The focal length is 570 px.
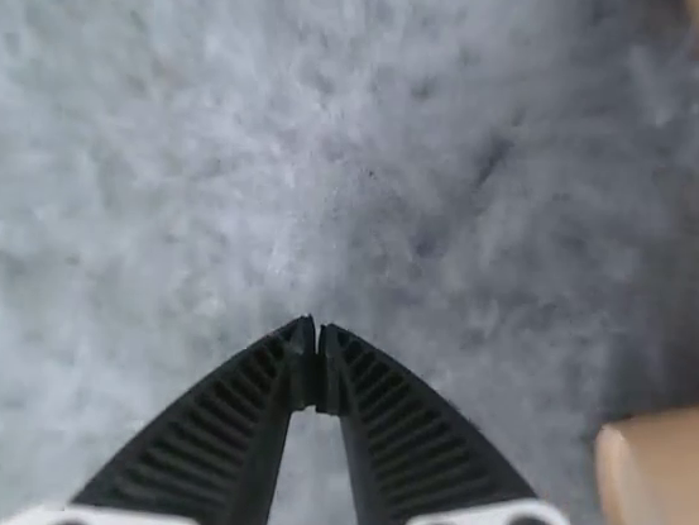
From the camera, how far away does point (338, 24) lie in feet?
0.426

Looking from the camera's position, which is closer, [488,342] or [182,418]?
[182,418]

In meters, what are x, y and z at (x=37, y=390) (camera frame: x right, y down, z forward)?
(-0.080, 0.033, 0.148)

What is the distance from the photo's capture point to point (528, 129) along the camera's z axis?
0.441 ft

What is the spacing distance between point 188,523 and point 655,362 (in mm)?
122

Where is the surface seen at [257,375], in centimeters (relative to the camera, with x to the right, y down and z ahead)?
(-1.8, 2.2, 11.1)

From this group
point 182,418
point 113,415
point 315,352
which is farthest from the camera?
point 113,415

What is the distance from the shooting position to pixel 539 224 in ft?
0.456

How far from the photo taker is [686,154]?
0.135 metres

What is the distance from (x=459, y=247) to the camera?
14.1cm

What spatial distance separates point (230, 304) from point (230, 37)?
0.209 ft

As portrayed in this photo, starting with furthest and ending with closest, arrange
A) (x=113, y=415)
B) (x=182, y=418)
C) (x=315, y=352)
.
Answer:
(x=113, y=415)
(x=315, y=352)
(x=182, y=418)

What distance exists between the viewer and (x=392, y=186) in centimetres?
13.8

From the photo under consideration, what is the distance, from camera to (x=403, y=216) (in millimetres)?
139

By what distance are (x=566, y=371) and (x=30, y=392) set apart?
0.451 feet

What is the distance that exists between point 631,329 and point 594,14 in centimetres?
7.7

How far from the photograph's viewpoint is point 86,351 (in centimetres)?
14.6

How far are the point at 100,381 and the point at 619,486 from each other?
0.446ft

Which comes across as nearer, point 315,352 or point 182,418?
point 182,418

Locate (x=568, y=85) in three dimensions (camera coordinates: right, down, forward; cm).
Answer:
(5.1, -4.1, 13.2)

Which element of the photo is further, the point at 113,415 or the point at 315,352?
the point at 113,415

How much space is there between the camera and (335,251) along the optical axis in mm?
141

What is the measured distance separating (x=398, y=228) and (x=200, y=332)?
0.056m
